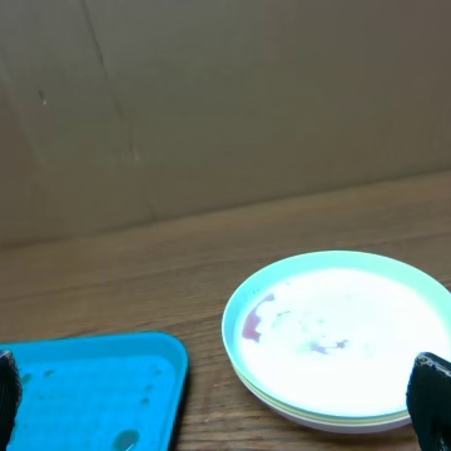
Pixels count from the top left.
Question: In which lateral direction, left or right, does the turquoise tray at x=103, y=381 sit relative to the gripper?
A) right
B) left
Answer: B

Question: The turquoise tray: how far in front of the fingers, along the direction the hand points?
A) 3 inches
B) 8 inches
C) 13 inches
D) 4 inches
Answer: B

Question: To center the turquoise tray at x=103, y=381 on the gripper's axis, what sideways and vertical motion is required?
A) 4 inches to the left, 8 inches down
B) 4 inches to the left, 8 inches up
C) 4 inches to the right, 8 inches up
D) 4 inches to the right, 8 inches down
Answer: A

